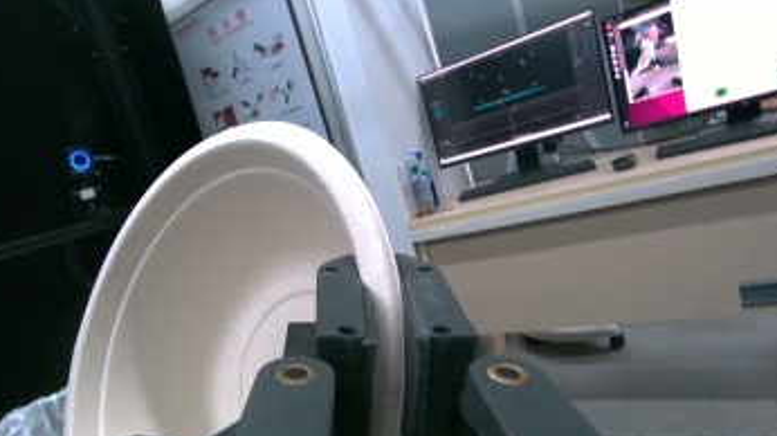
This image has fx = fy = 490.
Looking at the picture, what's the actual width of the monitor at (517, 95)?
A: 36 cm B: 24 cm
A
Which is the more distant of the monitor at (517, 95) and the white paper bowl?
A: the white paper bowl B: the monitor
B
